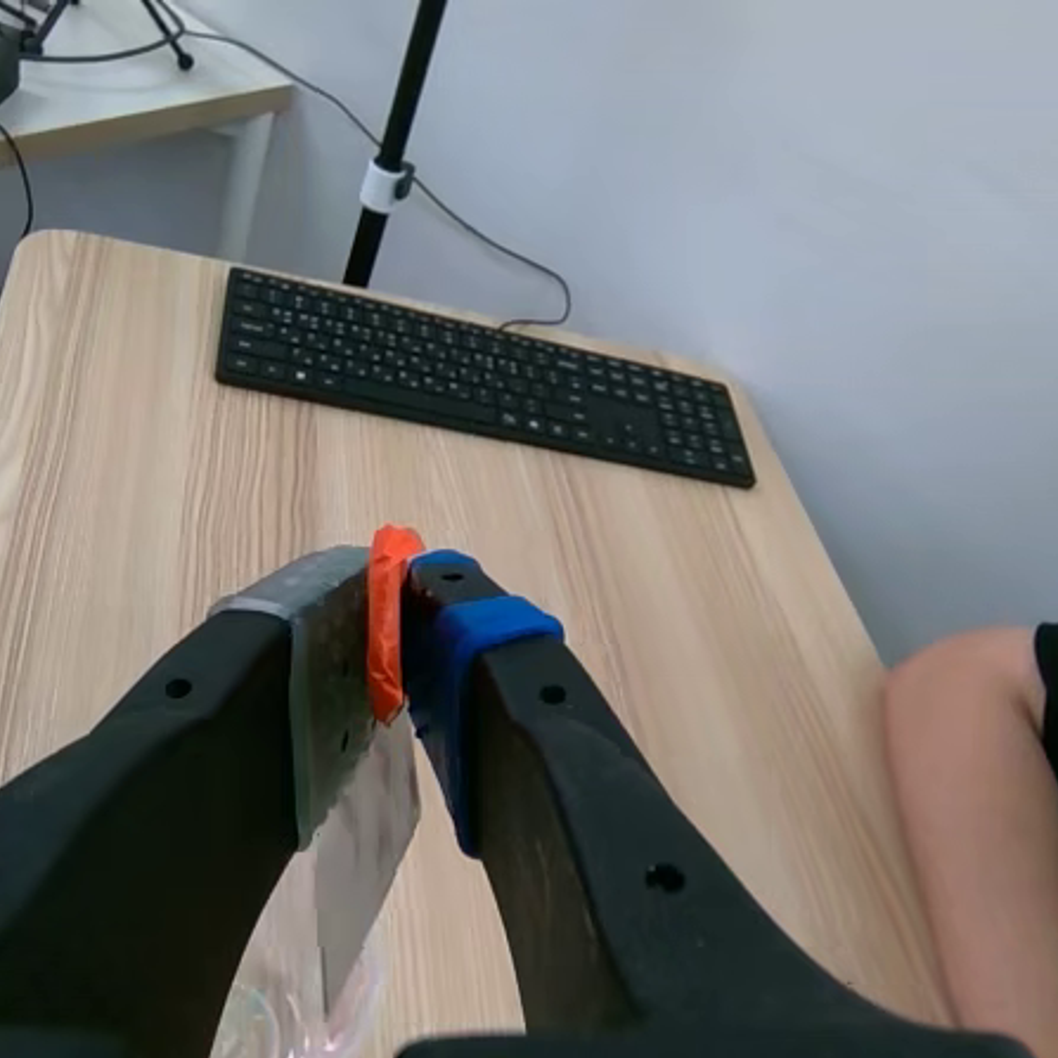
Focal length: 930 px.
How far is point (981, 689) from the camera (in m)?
0.542
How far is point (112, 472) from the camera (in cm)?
52.6
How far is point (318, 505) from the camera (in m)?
0.564
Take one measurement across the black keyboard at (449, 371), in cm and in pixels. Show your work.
Actual size ≈ 40.8 cm
Edges: (223, 324), (742, 433)
Size in the image = √((742 - 223)² + (433 - 324)²) = 530 px
